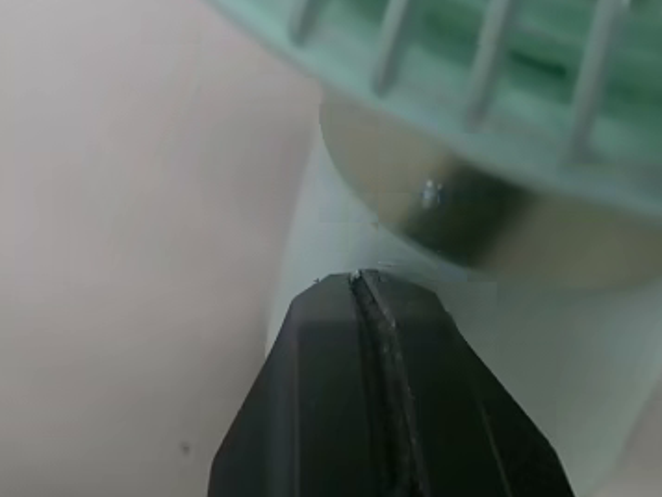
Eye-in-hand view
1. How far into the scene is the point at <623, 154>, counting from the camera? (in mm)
It's roughly 62 millimeters from the lens.
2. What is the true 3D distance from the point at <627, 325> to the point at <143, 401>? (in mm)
Best guess: 89 millimeters.
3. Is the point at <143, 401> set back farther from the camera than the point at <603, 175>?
Yes
